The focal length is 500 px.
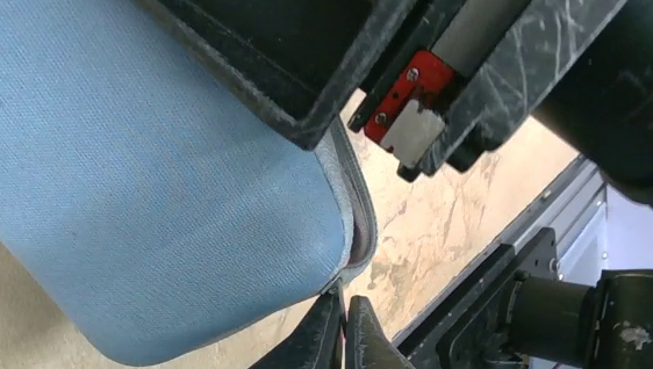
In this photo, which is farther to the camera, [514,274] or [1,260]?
[514,274]

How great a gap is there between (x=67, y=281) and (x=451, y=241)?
26.9 cm

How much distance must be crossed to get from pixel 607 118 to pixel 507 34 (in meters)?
0.03

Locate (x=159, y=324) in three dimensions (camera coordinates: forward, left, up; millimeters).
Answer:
(108, 35, -30)

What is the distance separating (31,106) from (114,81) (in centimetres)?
1.5

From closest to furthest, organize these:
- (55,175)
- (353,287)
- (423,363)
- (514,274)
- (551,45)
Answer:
(551,45) → (55,175) → (353,287) → (423,363) → (514,274)

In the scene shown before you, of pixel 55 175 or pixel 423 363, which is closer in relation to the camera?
pixel 55 175

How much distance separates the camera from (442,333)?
325 mm

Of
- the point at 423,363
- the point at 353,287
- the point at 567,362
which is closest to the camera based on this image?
the point at 353,287

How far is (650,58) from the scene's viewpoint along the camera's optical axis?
7.9cm

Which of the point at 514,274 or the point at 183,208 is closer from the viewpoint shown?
the point at 183,208

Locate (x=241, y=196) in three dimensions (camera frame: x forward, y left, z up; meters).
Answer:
(0.101, 0.017, -0.003)

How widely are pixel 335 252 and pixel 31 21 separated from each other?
7.0 cm

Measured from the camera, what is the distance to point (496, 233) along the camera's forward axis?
1.272 feet

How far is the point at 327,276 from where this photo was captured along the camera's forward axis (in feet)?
0.35

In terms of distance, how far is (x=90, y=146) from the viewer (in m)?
0.10

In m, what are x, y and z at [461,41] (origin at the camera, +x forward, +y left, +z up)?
(0.081, -0.022, 0.023)

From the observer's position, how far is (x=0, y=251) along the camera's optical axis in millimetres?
148

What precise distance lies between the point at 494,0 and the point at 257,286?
0.07 metres

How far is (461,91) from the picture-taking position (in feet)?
0.25

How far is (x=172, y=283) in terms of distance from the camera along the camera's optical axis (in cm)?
10.6

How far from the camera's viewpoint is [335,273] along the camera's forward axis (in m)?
0.11

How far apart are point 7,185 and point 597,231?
2.022ft
